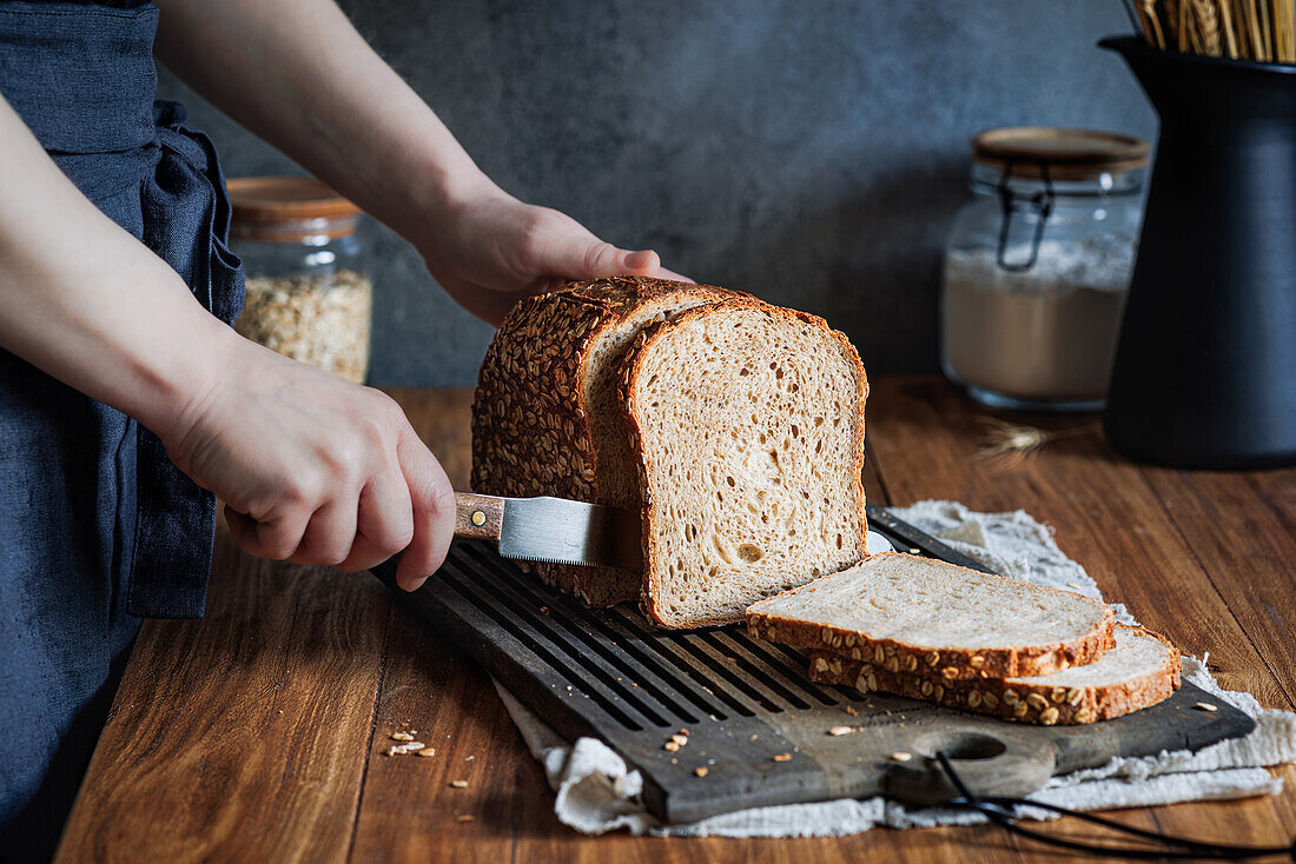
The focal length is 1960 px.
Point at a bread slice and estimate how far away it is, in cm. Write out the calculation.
Position in the image: (938, 619)
Edges: (749, 609), (1110, 632)
Apparent size = √((1110 - 749)² + (632 - 609)²) = 362 px
Physical size ≈ 12.3 cm
Distance = focal length · physical size / apparent size = 1960 · 12.3 / 362 = 66.6 cm
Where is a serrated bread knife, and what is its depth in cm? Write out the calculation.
Position in the image: (551, 529)
Edges: (455, 514), (639, 543)
Apparent size = √((639 - 455)² + (543 - 514)²) = 186 px
Physical size ≈ 6.6 cm
Distance = focal length · physical size / apparent size = 1960 · 6.6 / 186 = 69.5 cm
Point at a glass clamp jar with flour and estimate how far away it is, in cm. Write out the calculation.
Position in the image: (1042, 266)
Edges: (1013, 409), (1071, 131)
Apparent size = √((1071 - 1013)² + (409 - 131)²) = 284 px
Physical size ≈ 14.5 cm
Distance = focal length · physical size / apparent size = 1960 · 14.5 / 284 = 100.1 cm
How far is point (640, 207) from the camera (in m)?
1.103
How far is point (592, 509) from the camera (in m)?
0.702
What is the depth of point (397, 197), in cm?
79.4
